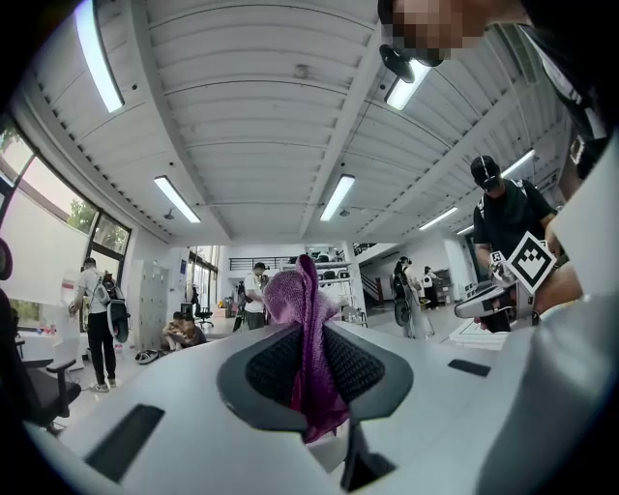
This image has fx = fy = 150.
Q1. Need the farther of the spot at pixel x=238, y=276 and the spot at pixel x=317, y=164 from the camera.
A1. the spot at pixel x=238, y=276

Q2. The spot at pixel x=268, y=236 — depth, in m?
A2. 3.97 metres

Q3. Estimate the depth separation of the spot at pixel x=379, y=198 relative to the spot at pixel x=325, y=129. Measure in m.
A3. 1.46 metres

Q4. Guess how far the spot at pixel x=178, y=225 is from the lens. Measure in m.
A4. 2.90 metres

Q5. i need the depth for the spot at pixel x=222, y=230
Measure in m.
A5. 3.09 metres

